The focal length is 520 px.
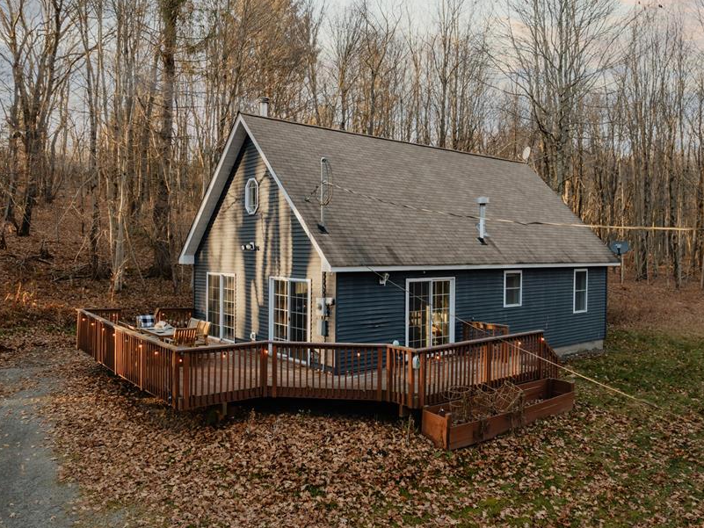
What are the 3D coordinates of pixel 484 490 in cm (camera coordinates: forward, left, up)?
(843, -212, -363)

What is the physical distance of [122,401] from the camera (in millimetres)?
11131

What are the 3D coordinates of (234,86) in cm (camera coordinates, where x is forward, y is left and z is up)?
(2148, 497, 748)

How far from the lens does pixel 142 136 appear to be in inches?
914

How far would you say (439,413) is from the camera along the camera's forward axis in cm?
966

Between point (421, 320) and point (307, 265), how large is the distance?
326cm

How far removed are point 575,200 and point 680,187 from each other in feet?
38.9

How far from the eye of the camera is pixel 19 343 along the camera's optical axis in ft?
48.4

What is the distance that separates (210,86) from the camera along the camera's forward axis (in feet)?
72.4

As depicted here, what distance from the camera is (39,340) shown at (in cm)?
1529

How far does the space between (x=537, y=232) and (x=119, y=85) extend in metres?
15.8

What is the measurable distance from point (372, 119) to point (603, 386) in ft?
71.5

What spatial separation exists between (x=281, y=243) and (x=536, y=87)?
2190 cm

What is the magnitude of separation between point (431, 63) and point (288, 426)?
2916 cm

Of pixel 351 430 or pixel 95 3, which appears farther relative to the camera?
pixel 95 3

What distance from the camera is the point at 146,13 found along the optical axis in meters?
19.5

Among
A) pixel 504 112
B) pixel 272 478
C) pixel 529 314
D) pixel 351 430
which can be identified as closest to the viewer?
pixel 272 478

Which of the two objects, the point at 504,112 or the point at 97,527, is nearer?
the point at 97,527

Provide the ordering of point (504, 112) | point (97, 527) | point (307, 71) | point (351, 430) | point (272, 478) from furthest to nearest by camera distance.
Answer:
1. point (504, 112)
2. point (307, 71)
3. point (351, 430)
4. point (272, 478)
5. point (97, 527)

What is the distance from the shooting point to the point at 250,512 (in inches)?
293

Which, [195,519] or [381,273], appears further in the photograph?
[381,273]

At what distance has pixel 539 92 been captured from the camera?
28.8 meters

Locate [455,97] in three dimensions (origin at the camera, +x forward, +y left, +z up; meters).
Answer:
(32.70, -6.52, 10.48)
